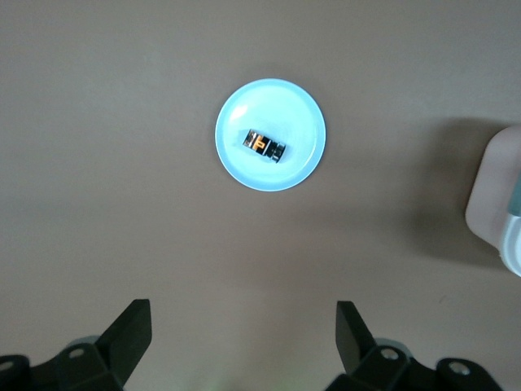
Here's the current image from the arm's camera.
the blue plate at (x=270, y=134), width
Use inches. 7.3
